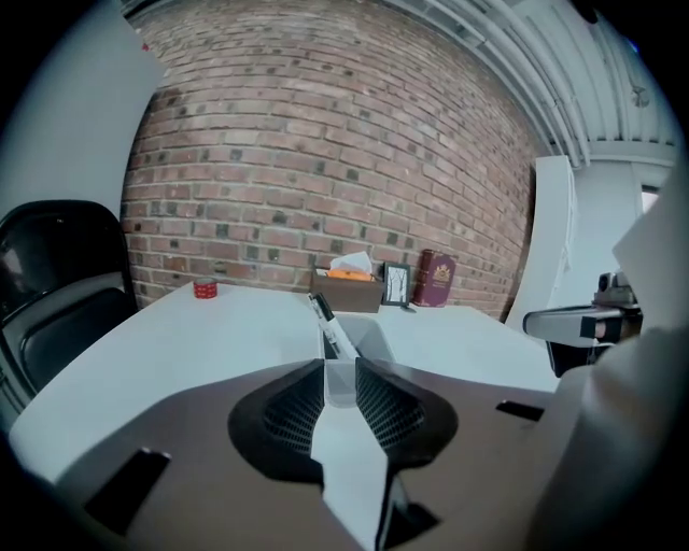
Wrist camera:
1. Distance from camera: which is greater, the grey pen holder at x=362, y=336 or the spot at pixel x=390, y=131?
The spot at pixel x=390, y=131 is further.
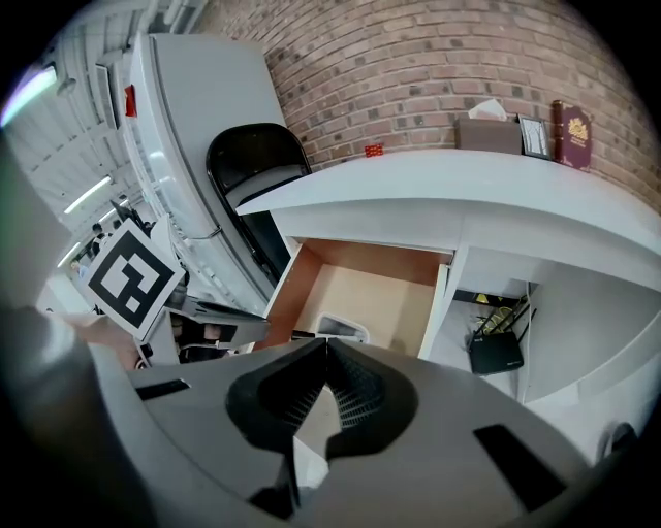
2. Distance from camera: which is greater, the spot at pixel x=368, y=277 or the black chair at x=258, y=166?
The black chair at x=258, y=166 is further.
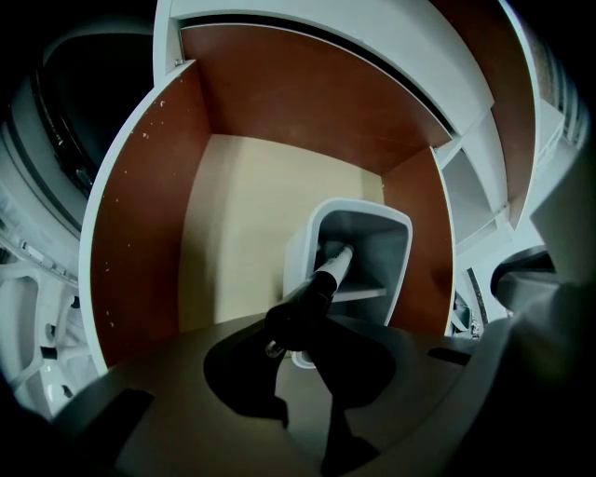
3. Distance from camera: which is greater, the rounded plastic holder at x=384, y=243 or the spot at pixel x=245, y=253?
The spot at pixel x=245, y=253 is further.
